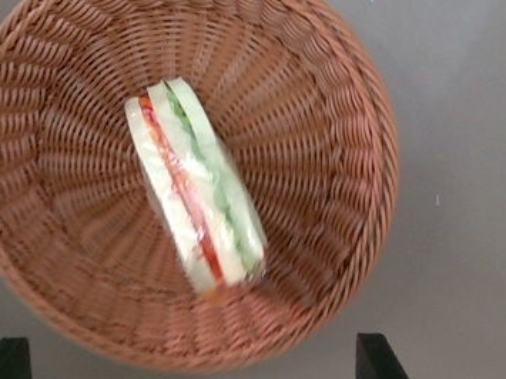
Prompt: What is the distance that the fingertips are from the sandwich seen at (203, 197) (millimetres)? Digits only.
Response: 166

